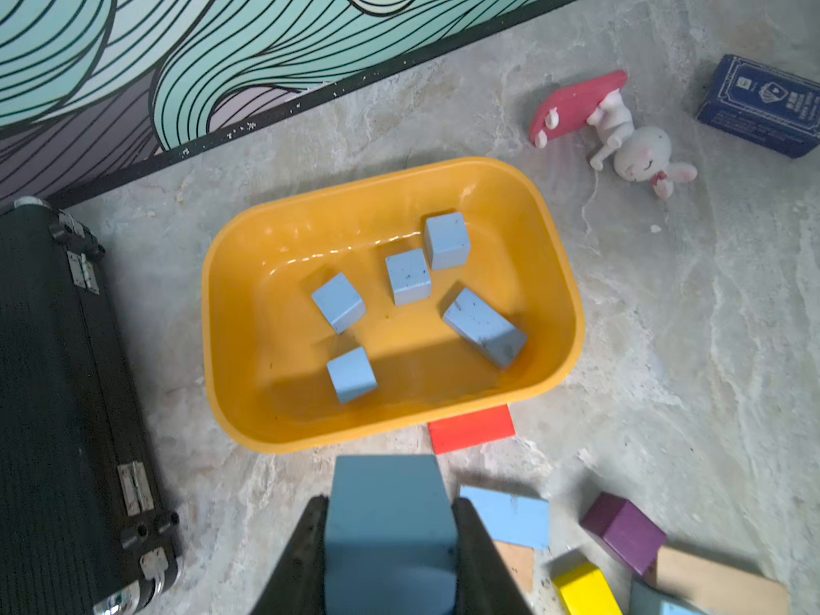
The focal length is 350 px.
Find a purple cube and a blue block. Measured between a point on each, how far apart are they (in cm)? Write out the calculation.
Purple cube: at (615, 521), depth ≈ 21.7 cm
Blue block: at (471, 319), depth ≈ 27.0 cm
Gap in the image plane ≈ 14.2 cm
Depth gap = 27.0 − 21.7 = 5.3 cm
Straight-line distance = √(gap in the image plane² + depth gap²) = √(14.2² + 5.3²) = 15.2 cm
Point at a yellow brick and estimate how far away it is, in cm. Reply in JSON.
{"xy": [584, 590], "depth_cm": 22.1}
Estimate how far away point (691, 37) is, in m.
0.351
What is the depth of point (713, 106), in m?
0.310
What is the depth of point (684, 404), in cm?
26.0
